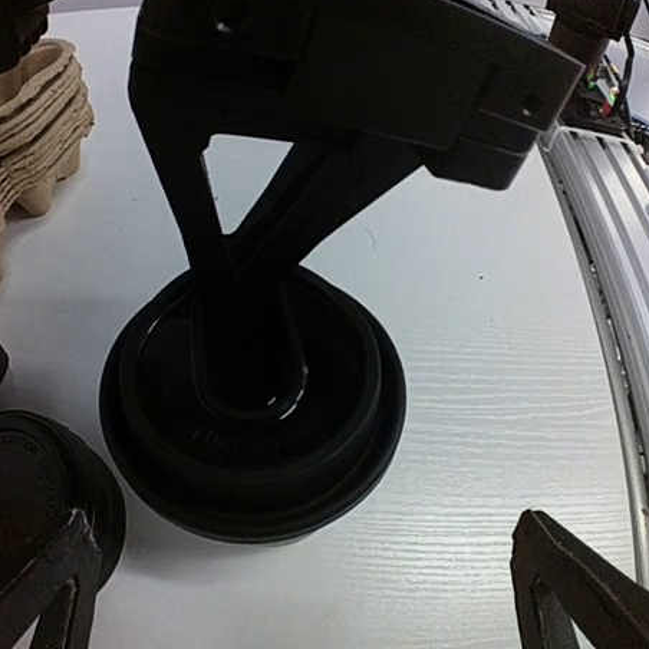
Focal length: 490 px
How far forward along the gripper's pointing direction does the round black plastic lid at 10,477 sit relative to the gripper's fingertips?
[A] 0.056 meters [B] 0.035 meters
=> [A]
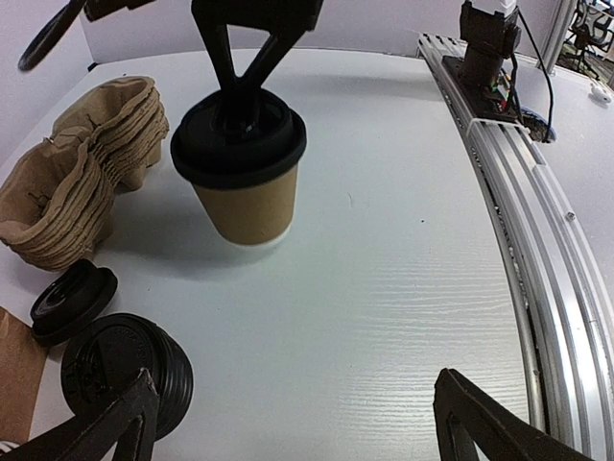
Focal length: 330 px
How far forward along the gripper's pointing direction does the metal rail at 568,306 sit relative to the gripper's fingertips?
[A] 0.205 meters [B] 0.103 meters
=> [B]
